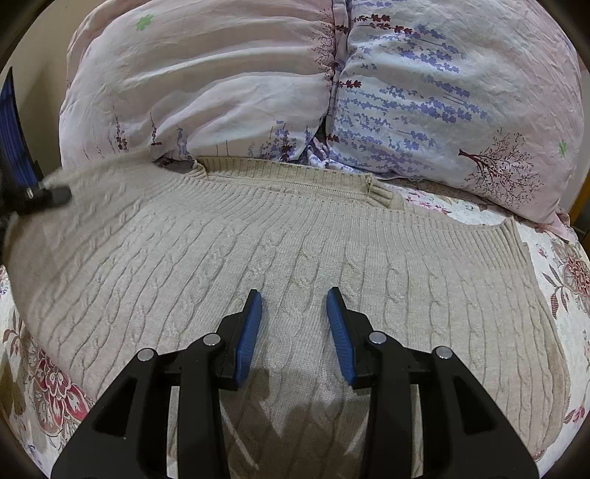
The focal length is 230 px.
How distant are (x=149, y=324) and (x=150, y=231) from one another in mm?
84

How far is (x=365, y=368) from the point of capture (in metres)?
0.062

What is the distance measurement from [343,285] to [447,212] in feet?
0.533

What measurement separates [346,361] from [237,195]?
166mm

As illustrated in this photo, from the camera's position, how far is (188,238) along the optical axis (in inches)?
5.81

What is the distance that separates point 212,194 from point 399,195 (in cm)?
17.2

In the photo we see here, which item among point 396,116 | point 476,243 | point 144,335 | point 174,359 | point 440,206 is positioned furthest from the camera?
point 440,206

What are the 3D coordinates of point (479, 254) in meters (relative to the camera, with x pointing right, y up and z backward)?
(0.153, -0.012, -0.141)

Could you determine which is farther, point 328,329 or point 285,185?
point 285,185

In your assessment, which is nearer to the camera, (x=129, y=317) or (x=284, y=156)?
(x=129, y=317)

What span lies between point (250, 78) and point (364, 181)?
0.151 m

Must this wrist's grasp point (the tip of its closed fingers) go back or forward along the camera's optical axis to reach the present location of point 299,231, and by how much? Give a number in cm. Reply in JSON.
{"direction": "forward", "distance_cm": 2.9}

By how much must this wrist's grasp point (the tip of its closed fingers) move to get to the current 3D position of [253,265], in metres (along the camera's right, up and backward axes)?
(-0.026, 0.021, -0.004)

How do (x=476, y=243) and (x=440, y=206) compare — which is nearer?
(x=476, y=243)

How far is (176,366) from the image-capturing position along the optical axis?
0.062 m

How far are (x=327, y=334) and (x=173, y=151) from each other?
0.804ft

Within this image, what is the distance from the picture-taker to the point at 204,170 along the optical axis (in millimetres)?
224

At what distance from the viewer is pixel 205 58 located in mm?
156

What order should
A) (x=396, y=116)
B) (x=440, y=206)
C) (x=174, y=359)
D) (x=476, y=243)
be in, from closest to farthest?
(x=174, y=359), (x=476, y=243), (x=396, y=116), (x=440, y=206)

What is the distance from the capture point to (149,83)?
159 millimetres

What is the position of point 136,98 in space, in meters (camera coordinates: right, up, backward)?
(-0.174, 0.156, -0.167)

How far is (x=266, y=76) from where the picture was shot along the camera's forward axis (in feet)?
0.585

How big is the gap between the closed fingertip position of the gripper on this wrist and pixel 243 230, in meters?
0.062

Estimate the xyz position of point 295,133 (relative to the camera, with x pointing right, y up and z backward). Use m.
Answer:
(0.001, 0.107, -0.211)

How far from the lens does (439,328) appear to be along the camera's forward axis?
0.098m

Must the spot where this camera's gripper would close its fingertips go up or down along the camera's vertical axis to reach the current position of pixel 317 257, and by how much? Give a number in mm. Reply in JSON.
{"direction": "up", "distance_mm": 26}

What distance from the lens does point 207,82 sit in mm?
174
